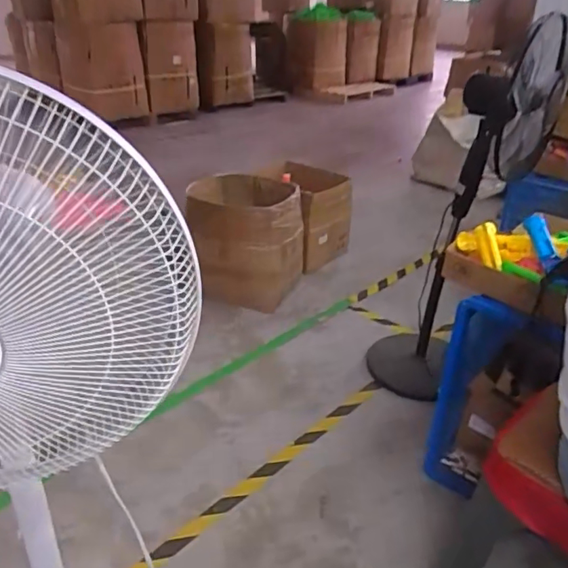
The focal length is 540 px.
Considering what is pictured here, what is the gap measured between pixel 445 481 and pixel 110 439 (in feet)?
3.96

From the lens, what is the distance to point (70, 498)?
1394 mm

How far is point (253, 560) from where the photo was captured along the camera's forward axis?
4.126 ft

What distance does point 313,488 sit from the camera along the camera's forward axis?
140.8 centimetres

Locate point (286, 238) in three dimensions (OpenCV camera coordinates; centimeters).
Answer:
(1.0, -17.7, 212.6)

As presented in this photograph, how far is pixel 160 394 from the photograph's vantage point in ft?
1.67

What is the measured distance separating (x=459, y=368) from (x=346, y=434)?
1.345ft

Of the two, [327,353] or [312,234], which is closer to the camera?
[327,353]

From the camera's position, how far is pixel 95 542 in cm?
128.4

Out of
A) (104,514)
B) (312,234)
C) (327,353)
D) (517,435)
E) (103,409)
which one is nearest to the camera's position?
(103,409)

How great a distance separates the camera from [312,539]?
1288 millimetres

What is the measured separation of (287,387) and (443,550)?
2.371 ft

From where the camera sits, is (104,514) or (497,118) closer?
(104,514)

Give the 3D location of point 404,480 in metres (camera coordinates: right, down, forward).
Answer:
(0.341, 0.554, 1.528)

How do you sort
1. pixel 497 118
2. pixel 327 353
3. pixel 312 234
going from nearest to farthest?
pixel 497 118, pixel 327 353, pixel 312 234

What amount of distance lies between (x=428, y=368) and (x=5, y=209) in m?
1.65

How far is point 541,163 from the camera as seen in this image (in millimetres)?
2098

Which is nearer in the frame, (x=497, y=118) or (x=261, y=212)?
(x=497, y=118)

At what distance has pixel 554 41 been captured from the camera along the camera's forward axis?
1.40 meters

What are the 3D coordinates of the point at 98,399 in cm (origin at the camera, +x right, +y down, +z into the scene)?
(-16.5, 10.3, 48.7)

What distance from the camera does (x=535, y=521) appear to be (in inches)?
34.33

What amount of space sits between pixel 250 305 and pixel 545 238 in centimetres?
123.6

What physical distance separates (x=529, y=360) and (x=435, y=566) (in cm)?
49.5
